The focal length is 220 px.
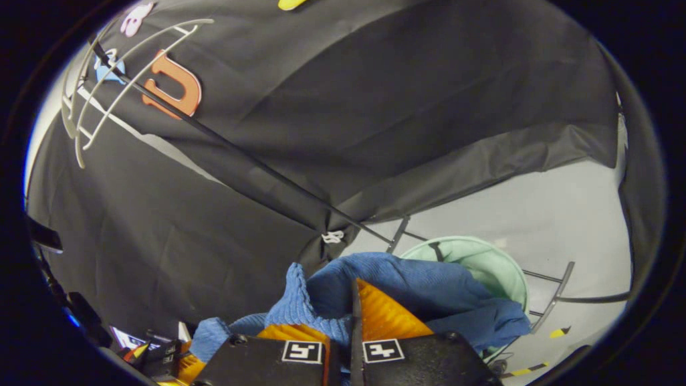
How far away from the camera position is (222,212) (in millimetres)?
895

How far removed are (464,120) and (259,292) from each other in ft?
4.27

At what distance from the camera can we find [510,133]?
0.67 metres

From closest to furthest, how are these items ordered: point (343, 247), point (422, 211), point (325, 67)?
point (325, 67) < point (422, 211) < point (343, 247)

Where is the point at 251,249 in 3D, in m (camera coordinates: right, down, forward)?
(-0.506, 0.350, 1.076)

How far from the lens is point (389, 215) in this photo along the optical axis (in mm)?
1109

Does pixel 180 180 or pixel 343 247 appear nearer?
pixel 180 180

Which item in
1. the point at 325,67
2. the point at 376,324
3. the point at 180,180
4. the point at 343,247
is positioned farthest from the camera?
the point at 343,247

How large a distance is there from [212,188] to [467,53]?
41.97 inches

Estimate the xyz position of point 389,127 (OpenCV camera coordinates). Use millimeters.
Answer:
(154, -247, 671)

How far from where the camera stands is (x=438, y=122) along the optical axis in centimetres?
64.9

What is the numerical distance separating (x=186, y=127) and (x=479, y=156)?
1184 millimetres

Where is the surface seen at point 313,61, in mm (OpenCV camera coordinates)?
(-75, -386, 456)

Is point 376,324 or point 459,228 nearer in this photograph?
point 376,324

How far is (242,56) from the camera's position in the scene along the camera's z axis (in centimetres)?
41.9

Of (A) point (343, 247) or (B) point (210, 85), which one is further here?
(A) point (343, 247)

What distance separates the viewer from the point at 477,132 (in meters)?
0.68

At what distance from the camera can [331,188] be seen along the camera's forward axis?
968 millimetres

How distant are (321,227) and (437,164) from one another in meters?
0.75

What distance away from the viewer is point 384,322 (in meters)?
0.09

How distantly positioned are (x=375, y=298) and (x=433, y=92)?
0.65 metres

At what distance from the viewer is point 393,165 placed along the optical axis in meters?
0.84

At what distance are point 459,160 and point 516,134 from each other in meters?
0.32
